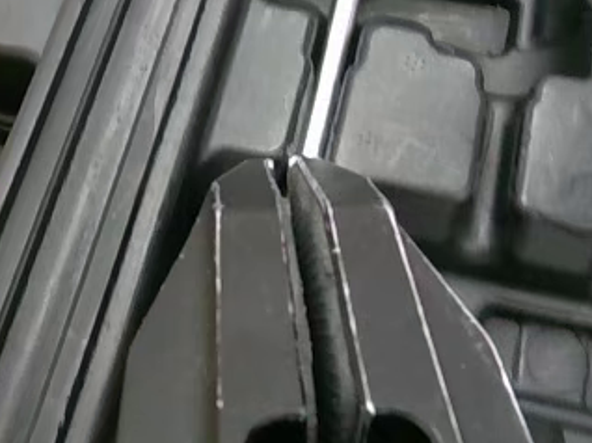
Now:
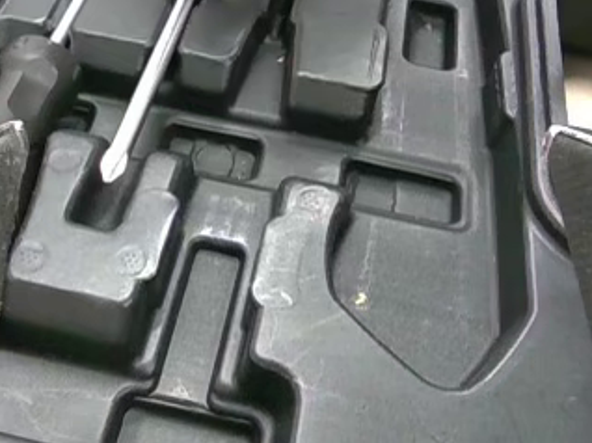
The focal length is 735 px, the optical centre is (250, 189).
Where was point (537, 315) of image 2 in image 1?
out of view
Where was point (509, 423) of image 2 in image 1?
out of view
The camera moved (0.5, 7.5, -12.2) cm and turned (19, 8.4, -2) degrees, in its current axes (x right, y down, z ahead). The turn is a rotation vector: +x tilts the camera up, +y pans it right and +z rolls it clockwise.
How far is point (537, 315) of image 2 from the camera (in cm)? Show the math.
Match in image 1: out of view, so can't triangulate
Estimated depth ≈ 14.3 cm
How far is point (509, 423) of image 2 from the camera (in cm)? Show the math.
Match in image 1: out of view, so can't triangulate
Estimated depth ≈ 12.8 cm
